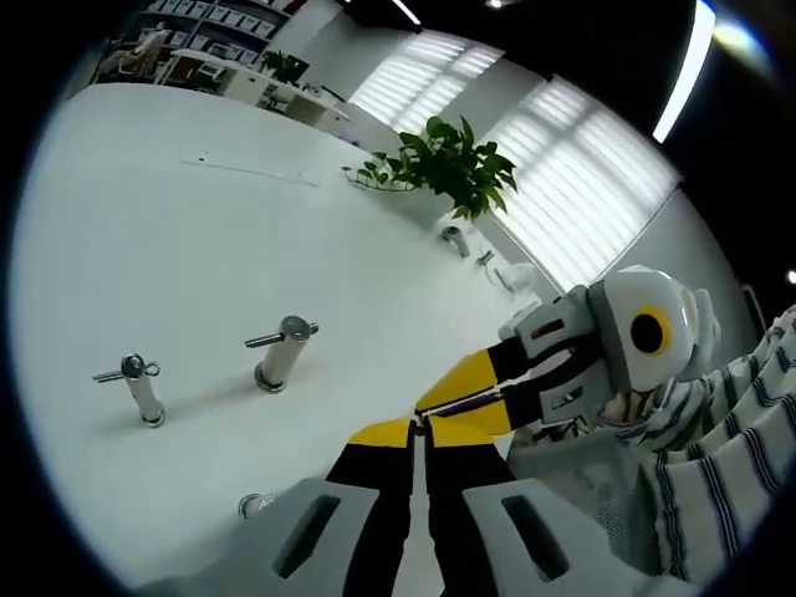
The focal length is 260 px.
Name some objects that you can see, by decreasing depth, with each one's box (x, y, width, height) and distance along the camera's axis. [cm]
- window blind: [488, 78, 190, 213]; 182.1 cm
- green potted plant: [343, 117, 173, 103]; 68.7 cm

